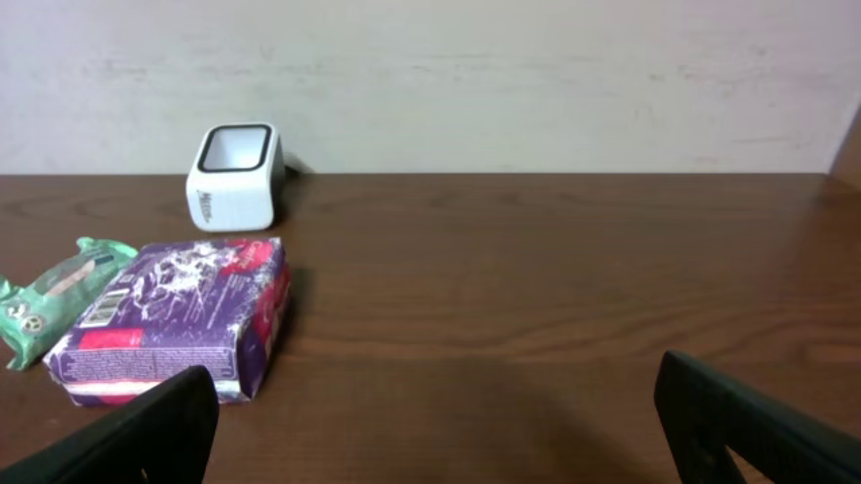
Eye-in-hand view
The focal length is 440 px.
| end effector lateral offset to the purple package (mm) | 156 left |
| jaw tips to the mint-green pouch forward along the tool axis (mm) | 195 |
| distance from camera to the purple package (mm) | 281 |
| the mint-green pouch lateral side relative to the gripper | left |
